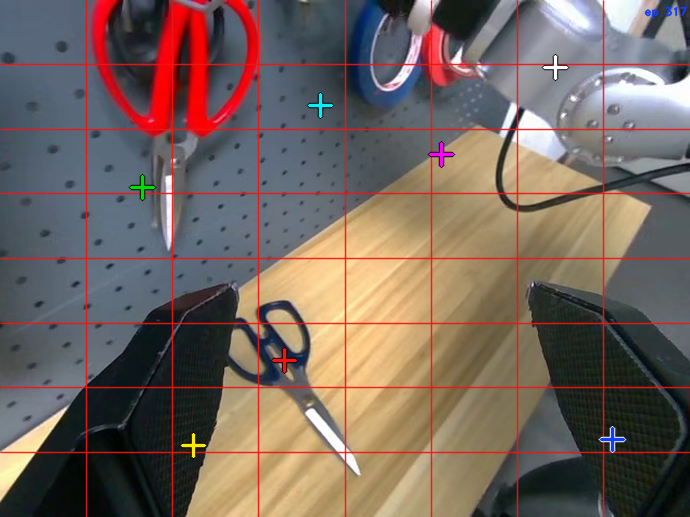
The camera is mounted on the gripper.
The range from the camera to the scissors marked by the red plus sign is 37.7 centimetres.
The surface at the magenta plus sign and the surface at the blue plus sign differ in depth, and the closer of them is the surface at the blue plus sign.
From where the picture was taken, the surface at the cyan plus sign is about 37.8 centimetres away.
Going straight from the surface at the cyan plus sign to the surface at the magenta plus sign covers 29.0 centimetres.
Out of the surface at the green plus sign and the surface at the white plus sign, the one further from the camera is the surface at the green plus sign.
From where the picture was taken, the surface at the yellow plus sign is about 7.5 centimetres away.
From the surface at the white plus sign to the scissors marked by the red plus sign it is 29.6 centimetres.
